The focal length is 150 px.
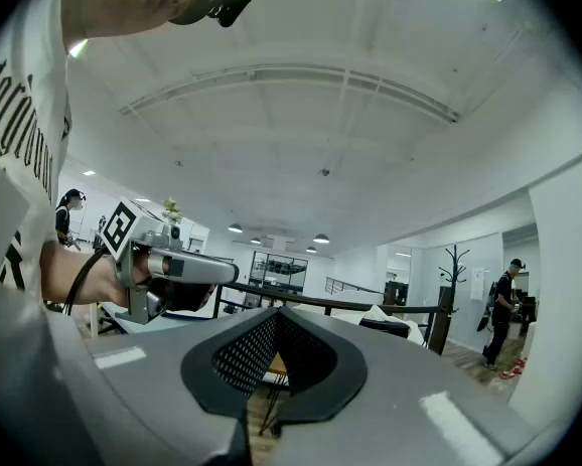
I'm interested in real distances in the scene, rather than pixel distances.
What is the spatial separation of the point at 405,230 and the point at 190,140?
4848 mm

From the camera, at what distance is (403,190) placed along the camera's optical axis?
268.3 centimetres

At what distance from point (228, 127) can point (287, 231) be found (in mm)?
5198

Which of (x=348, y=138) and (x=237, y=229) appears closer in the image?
(x=348, y=138)

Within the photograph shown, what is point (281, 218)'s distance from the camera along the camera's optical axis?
6.06m

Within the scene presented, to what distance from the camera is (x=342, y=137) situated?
2.48 meters

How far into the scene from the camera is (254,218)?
6.32 meters

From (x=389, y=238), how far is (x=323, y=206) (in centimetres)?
228.6

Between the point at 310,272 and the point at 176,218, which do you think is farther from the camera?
the point at 310,272

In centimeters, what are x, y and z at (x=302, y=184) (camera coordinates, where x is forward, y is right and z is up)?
(395.5, 31.5, 128.8)

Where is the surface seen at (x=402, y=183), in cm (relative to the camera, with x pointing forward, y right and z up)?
(271.1, 230.6, 101.7)

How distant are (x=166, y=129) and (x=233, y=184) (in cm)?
229.4

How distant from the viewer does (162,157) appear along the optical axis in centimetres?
301.8

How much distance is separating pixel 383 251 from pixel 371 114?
3.31m

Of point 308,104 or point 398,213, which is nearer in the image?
point 308,104

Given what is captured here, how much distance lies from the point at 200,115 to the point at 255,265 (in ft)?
20.66

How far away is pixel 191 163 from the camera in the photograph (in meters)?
3.40

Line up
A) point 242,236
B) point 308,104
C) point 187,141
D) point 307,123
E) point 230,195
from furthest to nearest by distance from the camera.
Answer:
point 242,236 > point 230,195 > point 187,141 > point 307,123 > point 308,104

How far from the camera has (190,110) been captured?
6.638 feet

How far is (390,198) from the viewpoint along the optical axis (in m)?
3.18

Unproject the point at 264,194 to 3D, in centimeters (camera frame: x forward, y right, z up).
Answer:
(461.4, -82.4, 119.8)

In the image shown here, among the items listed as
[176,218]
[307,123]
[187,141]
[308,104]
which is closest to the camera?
[176,218]

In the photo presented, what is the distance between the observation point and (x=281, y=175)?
12.183ft
